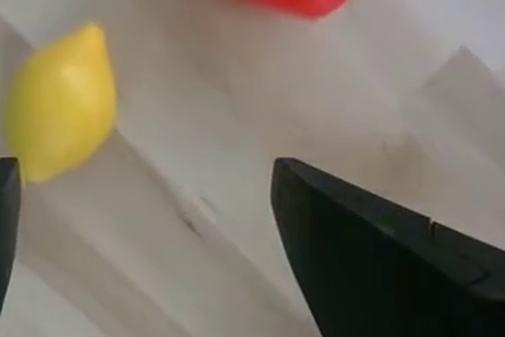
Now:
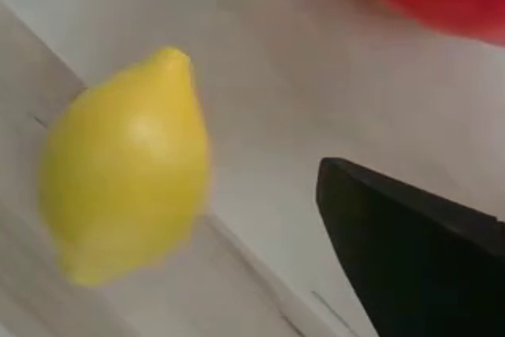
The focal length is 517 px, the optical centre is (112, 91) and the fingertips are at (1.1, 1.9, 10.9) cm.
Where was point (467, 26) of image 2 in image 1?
[276, 4]
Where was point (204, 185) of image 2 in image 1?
[113, 111]
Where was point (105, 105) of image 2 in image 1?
[46, 60]
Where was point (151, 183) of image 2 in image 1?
[76, 111]
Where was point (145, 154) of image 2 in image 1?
[72, 91]
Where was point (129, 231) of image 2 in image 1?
[62, 139]
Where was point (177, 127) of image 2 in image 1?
[94, 74]
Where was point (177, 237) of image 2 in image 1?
[95, 146]
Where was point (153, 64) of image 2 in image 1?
[78, 32]
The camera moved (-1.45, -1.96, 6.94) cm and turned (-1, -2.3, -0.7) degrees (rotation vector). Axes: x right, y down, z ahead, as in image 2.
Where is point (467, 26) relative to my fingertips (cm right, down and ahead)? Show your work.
In image 1: (276, 4)
Lens distortion: small
With the camera's turn undone = (276, 4) rotated by (1, 2.3, 0.7) degrees = (301, -4)
Parallax in x = 301 - 467 = -166 px
Pixels from centre = 301 - 112 = 189 px
Depth = (focal length × move right - pixels from centre × move ahead) / parallax = (517 × (-1.45) - 189 × 6.94) / (-166) = (-749.65 - 1311.66) / (-166) = -2061.31 / (-166) = 12.4 cm
Right of the camera = (x - centre x) × depth / focal length = (467 - 112) × 12.4 / 517 = 8.5 cm
Down from the camera = (y - centre y) × depth / focal length = (26 - 91) × 12.4 / 517 = -1.6 cm
Offset = (right, down, depth) - fingertips = (8.5, -1.6, 12.4) - (1.1, 1.9, 10.9) = (7.4, -3.5, 1.5) cm
Would closing now pinch that exact spot? no
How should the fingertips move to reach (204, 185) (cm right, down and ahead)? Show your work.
In image 1: (113, 111)
Lens distortion: small
With the camera's turn undone = (113, 111) rotated by (1, 2.3, 0.7) degrees = (134, 102)
Parallax in y = 102 - 185 = -83 px
Pixels from centre = 102 - 91 = 11 px
Depth = (focal length × move down - pixels from centre × move ahead) / parallax = (517 × (-1.96) - 11 × 6.94) / (-83) = (-1013.32 - 76.34) / (-83) = -1089.66 / (-83) = 13.1 cm
Right of the camera = (x - centre x) × depth / focal length = (204 - 112) × 13.1 / 517 = 2.3 cm
Down from the camera = (y - centre y) × depth / focal length = (185 - 91) × 13.1 / 517 = 2.4 cm
Offset = (right, down, depth) - fingertips = (2.3, 2.4, 13.1) - (1.1, 1.9, 10.9) = (1.2, 0.5, 2.2) cm
Would closing now pinch that exact spot? no
